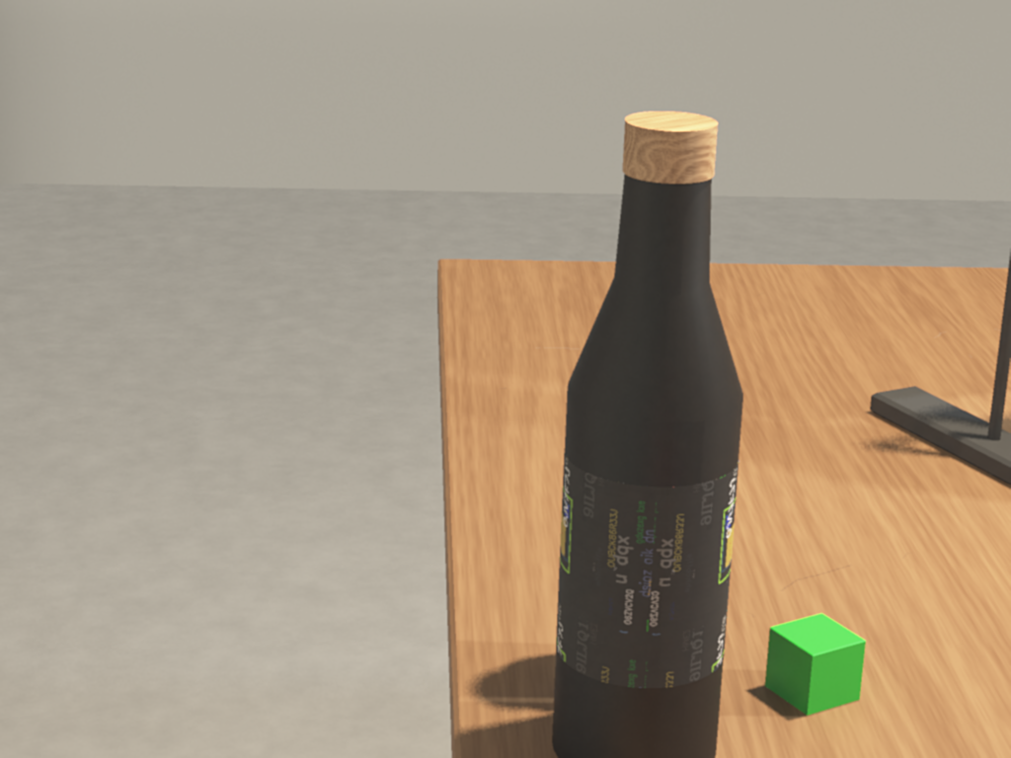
the block width (real) = 3.6 cm
